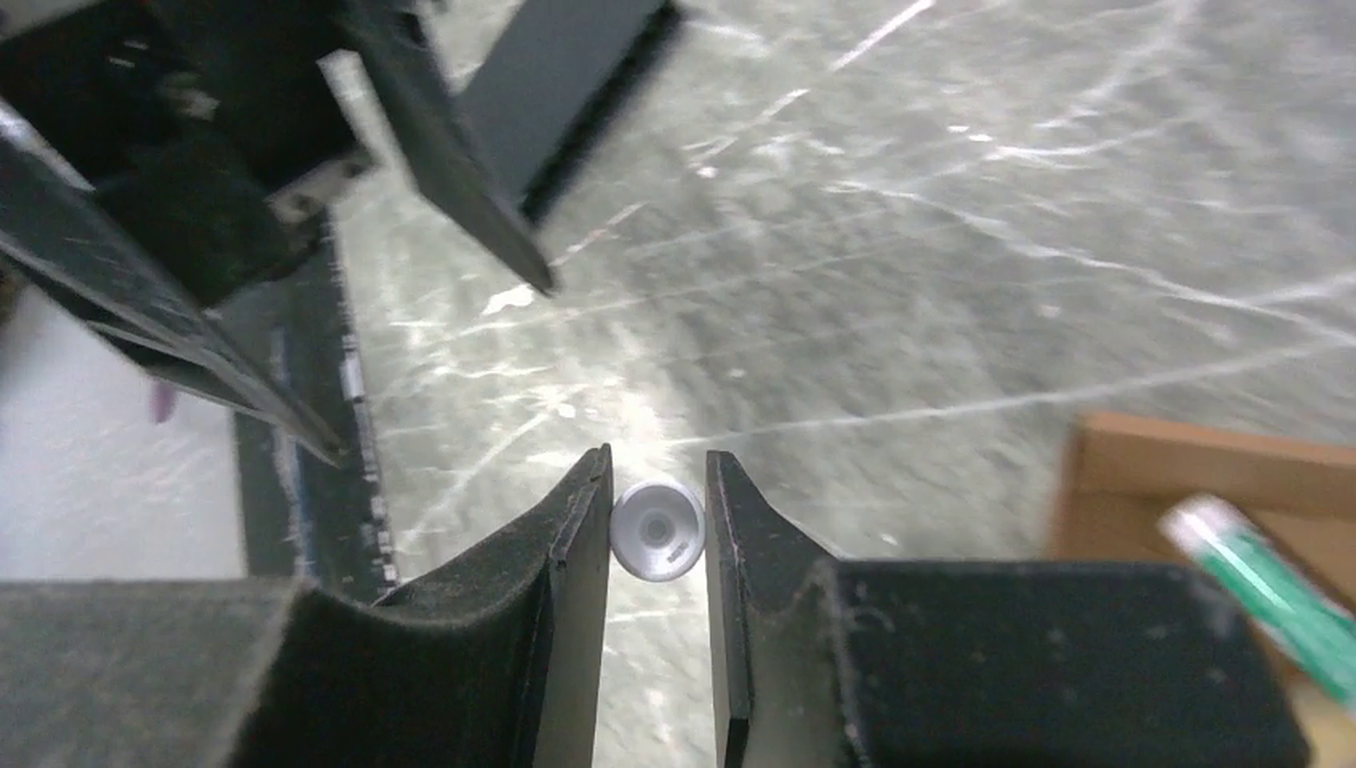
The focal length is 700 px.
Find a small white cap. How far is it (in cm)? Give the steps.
Location: (656, 532)
Edges: (657, 480), (657, 581)
Apparent size = 581 − 480 = 101 px
Real size ≈ 2.0 cm
Depth = focal length × real size ÷ apparent size = 700 × 2.0 ÷ 101 = 13.9 cm
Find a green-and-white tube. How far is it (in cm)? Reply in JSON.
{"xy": [1307, 623], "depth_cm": 18.7}
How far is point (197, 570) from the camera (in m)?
0.463
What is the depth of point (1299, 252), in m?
0.236
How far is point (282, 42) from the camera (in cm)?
19.2
